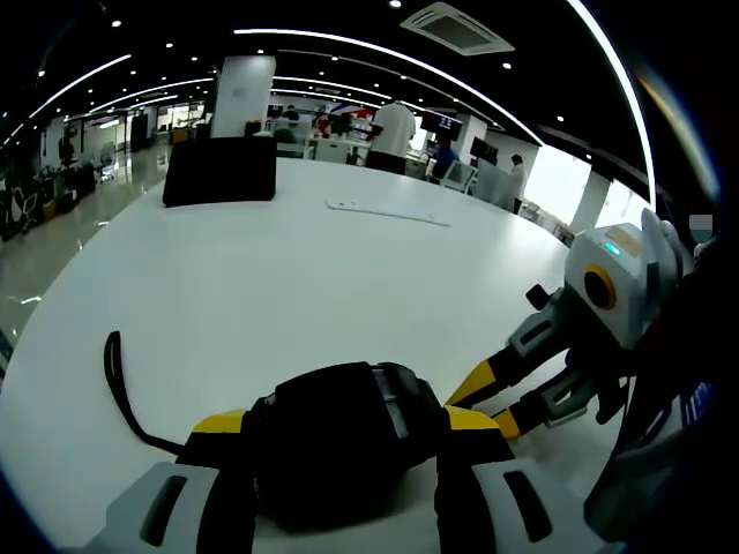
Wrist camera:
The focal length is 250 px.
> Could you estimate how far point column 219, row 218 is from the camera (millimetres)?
around 332 millimetres
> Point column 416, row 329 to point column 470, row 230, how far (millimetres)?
around 456 millimetres
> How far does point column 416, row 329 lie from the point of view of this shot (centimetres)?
around 23.4 centimetres
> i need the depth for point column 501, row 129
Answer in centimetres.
around 468.4 centimetres
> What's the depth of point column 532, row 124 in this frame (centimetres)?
around 352.2 centimetres
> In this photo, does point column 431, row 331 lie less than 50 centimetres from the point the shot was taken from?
yep
